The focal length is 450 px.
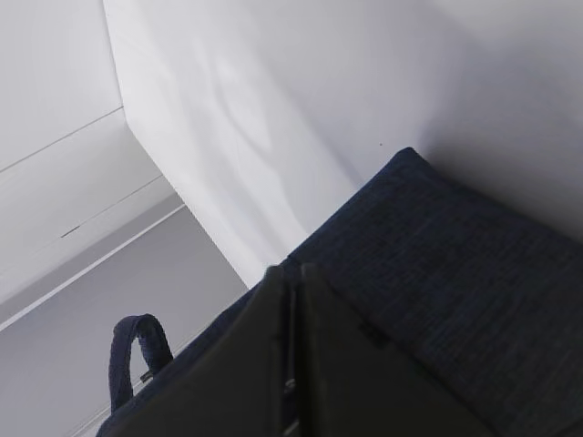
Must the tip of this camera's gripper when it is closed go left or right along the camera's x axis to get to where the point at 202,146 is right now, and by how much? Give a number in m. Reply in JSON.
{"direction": "left", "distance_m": 0.104}

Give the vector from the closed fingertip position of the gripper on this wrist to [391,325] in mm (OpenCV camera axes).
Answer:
(33, 15, 25)

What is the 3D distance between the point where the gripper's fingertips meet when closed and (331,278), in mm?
41

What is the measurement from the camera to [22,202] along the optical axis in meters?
0.775

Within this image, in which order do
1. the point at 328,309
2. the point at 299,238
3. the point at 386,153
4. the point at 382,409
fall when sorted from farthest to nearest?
1. the point at 299,238
2. the point at 386,153
3. the point at 328,309
4. the point at 382,409

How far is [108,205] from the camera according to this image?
1.049 m

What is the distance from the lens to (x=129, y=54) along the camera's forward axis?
0.539 metres

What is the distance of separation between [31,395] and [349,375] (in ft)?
4.151

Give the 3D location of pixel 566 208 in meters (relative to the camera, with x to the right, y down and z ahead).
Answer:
(0.107, 0.003, 0.177)

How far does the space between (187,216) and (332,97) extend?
109.9 cm

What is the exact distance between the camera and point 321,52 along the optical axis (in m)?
0.241

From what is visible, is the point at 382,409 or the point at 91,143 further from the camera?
the point at 91,143

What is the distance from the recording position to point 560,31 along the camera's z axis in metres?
0.140

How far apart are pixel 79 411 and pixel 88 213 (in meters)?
0.490

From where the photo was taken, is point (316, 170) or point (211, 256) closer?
point (316, 170)

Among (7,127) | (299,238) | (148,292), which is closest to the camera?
(299,238)

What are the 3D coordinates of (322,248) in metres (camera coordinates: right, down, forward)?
(0.011, 0.018, 0.169)

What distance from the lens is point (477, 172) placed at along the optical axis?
0.203 m

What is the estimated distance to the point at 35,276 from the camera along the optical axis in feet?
3.633

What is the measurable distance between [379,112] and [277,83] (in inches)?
3.62

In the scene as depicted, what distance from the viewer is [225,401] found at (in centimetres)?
6.3

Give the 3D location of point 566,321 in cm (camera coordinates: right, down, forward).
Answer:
(8.6, 3.8, 14.2)

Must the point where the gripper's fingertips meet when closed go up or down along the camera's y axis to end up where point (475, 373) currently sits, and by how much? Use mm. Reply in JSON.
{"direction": "down", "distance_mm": 26}

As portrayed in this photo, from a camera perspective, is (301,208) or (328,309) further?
(301,208)

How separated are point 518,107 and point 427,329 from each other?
3.50 inches

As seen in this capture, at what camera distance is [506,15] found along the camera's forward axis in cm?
15.0

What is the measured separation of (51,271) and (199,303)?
0.384 metres
